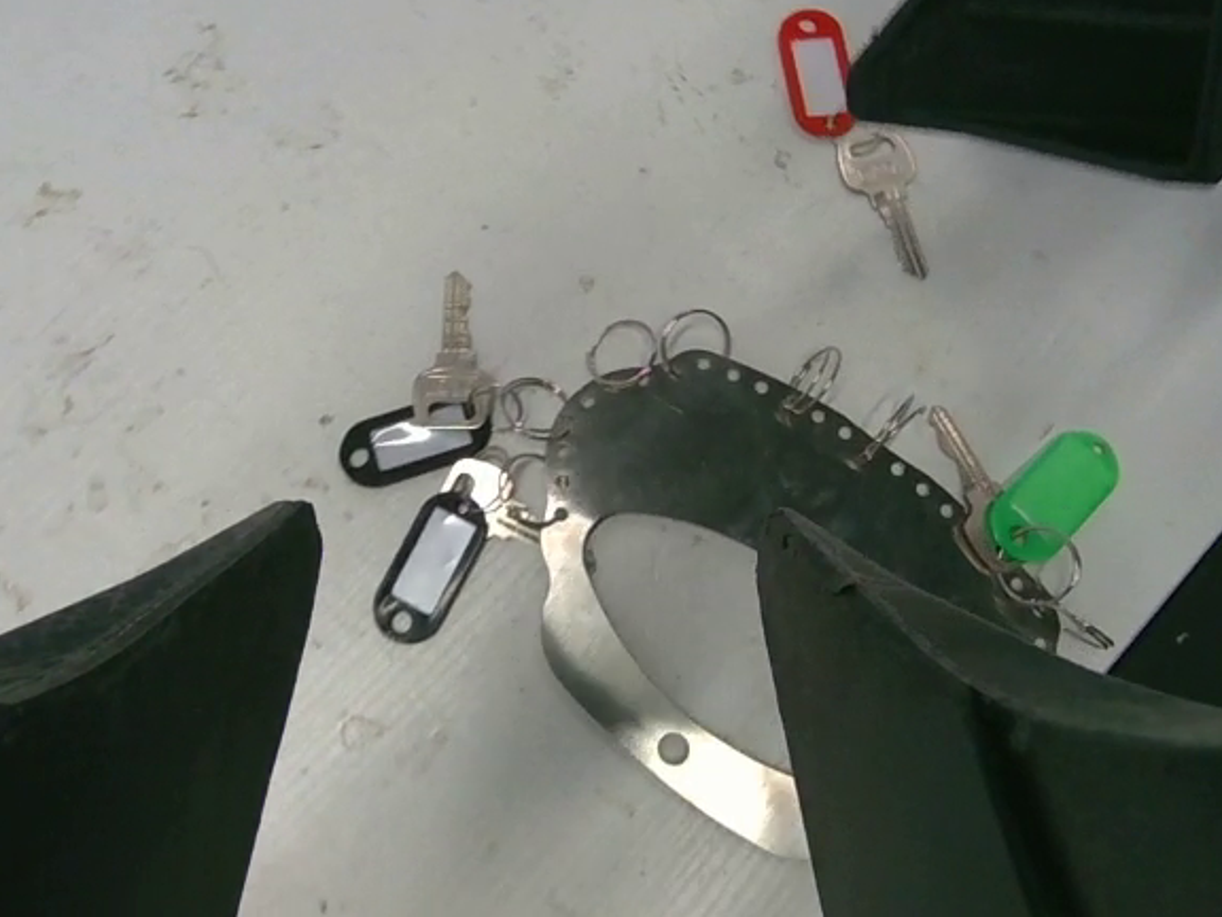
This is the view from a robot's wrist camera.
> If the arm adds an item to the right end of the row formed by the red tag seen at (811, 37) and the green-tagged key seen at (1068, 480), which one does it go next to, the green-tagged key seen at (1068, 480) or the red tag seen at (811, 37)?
the green-tagged key
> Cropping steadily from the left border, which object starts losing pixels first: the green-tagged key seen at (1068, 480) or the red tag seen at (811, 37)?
the red tag
